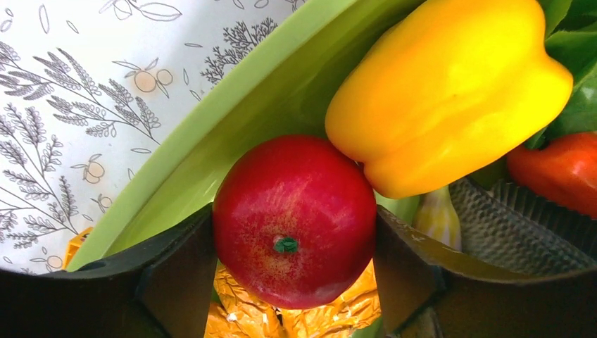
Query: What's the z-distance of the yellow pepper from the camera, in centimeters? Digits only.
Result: 9.8
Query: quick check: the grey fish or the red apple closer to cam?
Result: red apple
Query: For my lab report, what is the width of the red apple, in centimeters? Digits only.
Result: 6.6
